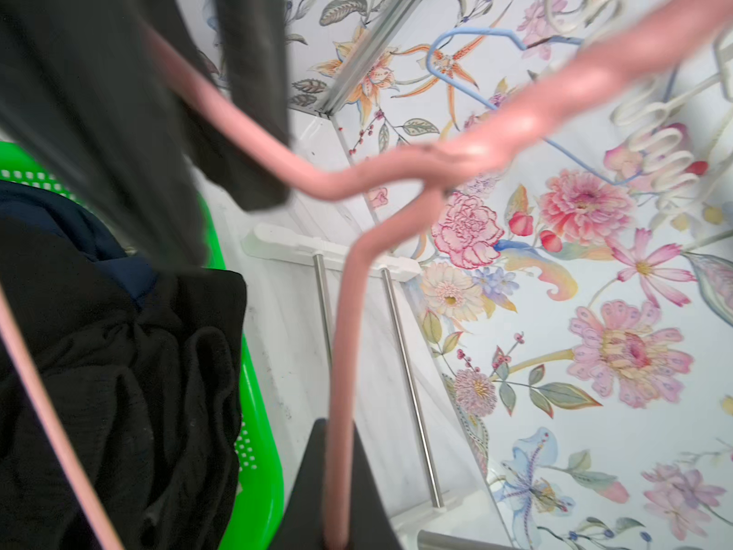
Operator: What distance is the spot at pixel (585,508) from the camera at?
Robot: Around 57.5 centimetres
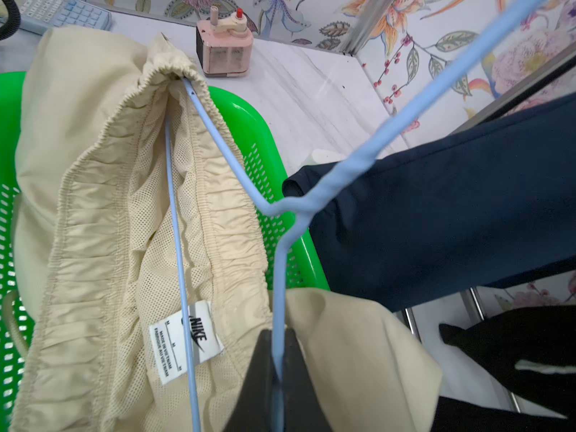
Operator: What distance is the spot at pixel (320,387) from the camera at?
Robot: Around 6.8 centimetres
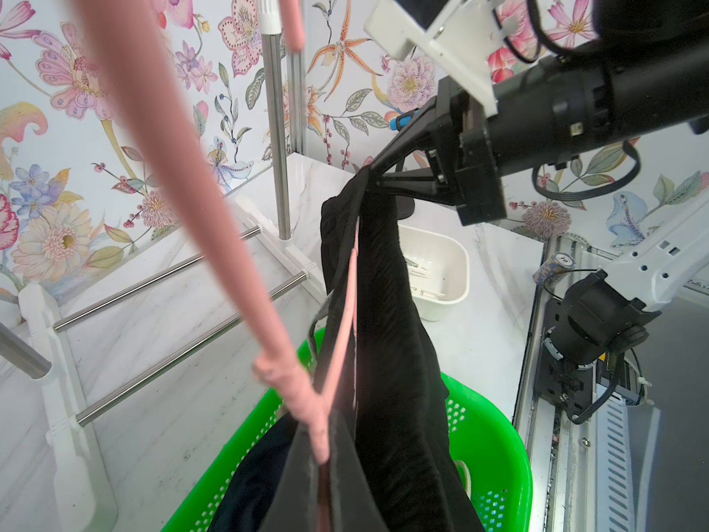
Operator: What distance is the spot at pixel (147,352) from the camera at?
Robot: Around 43.5 centimetres
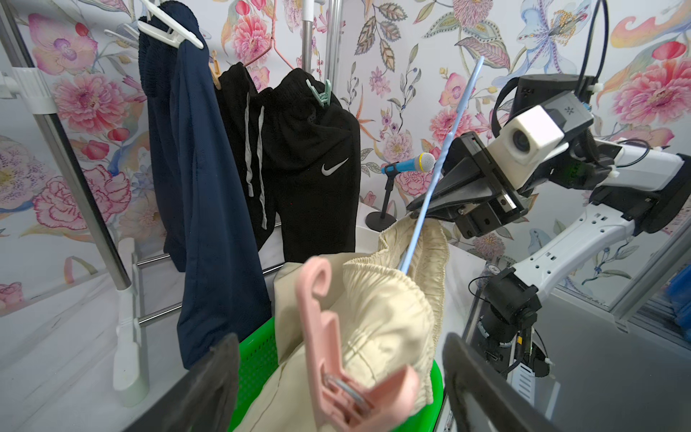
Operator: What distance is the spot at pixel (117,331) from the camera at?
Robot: Around 41.2 centimetres
